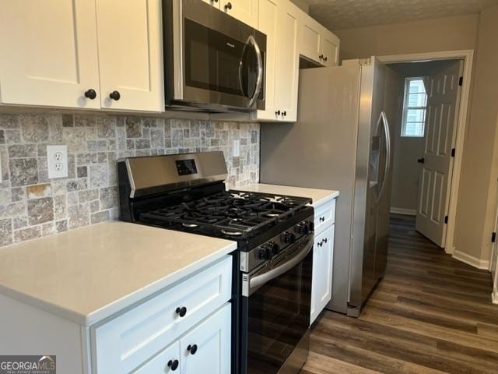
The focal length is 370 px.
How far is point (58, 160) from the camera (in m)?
1.38
